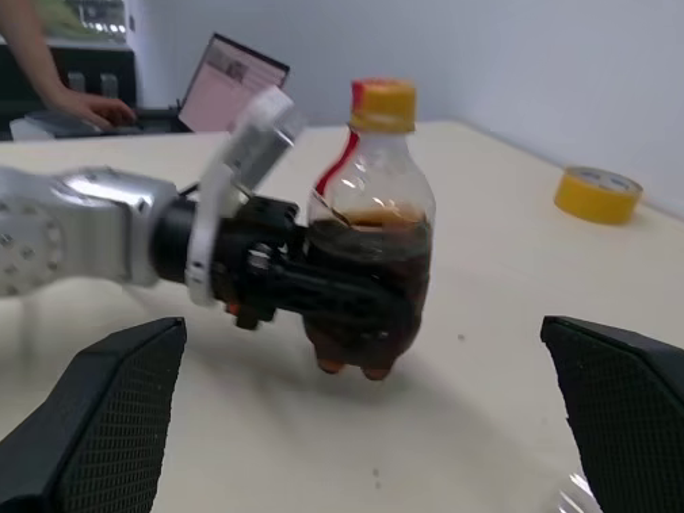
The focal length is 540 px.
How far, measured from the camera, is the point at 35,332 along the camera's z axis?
31.0 centimetres

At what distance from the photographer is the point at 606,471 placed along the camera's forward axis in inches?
3.22

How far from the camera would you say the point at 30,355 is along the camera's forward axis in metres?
0.293

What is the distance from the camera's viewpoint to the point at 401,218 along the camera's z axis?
255mm

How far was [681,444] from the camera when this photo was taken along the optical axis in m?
0.067

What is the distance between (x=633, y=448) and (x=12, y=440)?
0.082 meters

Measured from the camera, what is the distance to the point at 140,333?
0.276 ft

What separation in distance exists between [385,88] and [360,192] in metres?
0.048

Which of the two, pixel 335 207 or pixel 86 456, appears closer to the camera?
pixel 86 456

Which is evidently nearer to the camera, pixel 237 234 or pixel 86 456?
pixel 86 456

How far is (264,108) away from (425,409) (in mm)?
190

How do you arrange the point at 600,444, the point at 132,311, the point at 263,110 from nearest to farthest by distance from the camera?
1. the point at 600,444
2. the point at 263,110
3. the point at 132,311

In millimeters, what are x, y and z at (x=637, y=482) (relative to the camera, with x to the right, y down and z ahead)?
(41, 32, 74)

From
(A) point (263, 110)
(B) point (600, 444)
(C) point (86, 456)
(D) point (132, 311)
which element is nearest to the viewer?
(C) point (86, 456)

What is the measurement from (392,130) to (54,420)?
213 millimetres

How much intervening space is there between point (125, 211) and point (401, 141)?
14.1cm

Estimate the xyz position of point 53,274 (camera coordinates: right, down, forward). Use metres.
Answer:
(-0.144, 0.009, 0.255)

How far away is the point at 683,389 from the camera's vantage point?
0.071 m

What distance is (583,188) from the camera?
1.968 ft

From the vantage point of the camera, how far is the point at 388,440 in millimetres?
284

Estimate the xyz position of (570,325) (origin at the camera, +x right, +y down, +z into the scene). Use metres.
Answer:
(0.041, 0.013, 0.097)
